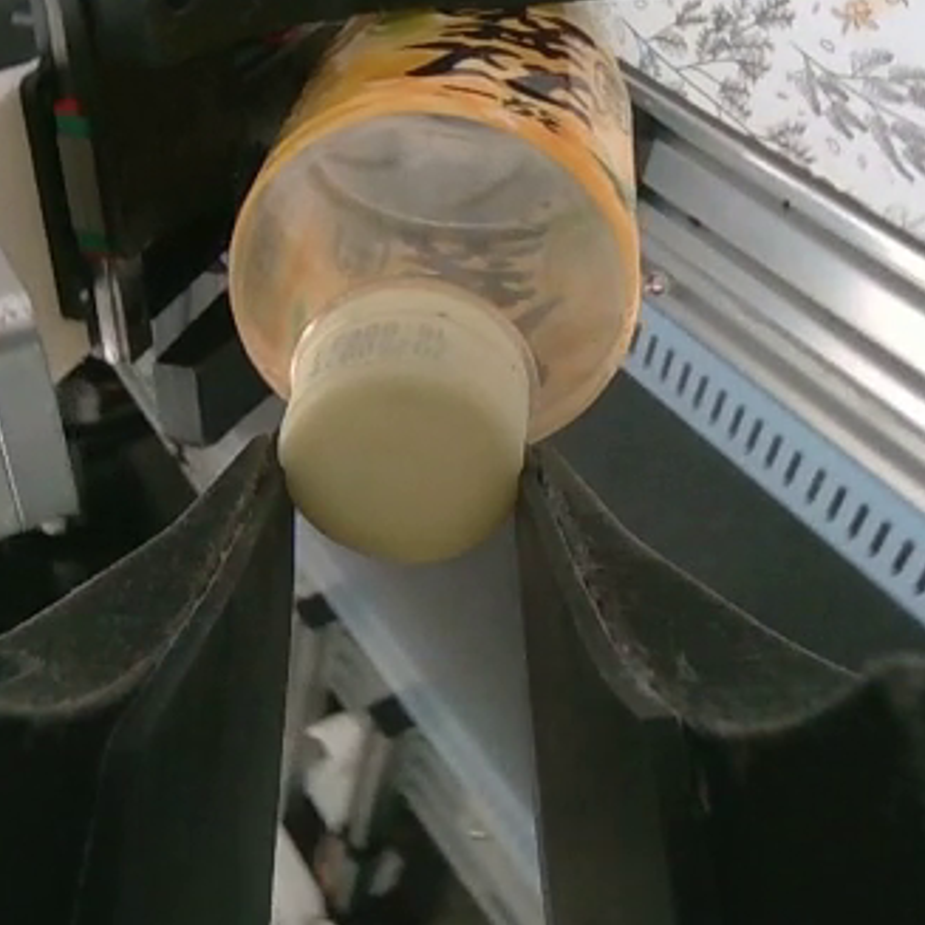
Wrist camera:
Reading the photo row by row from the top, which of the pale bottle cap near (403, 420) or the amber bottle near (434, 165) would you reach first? the amber bottle
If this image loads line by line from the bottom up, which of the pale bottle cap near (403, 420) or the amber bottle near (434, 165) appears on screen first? the pale bottle cap
